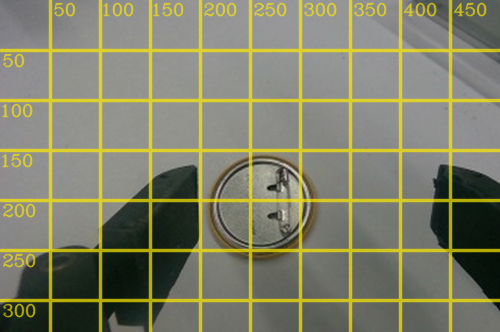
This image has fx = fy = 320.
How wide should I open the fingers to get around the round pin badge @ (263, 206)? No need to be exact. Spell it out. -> Forty-three millimetres
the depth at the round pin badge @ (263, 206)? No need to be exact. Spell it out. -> One hundred thirty-two millimetres
